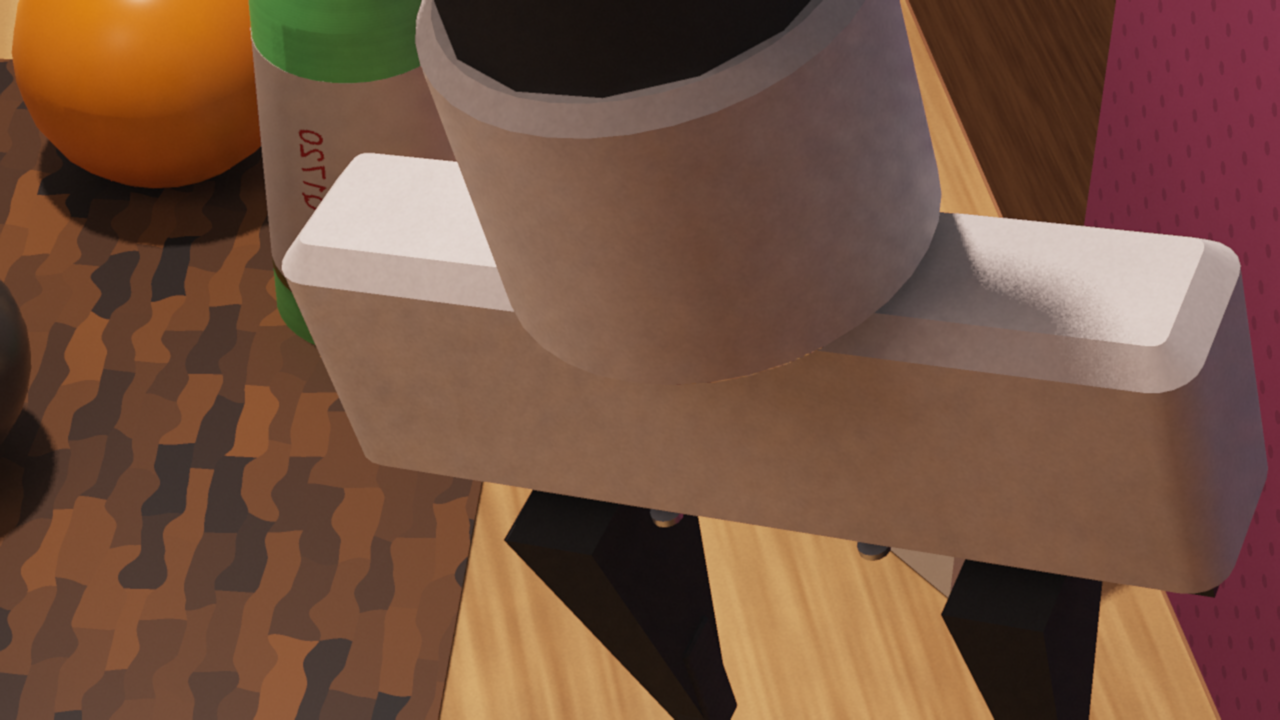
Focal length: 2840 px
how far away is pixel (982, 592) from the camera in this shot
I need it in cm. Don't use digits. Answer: Forty-one centimetres
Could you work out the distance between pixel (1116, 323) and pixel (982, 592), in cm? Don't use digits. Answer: Six centimetres
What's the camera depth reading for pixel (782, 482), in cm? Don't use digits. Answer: Forty-one centimetres
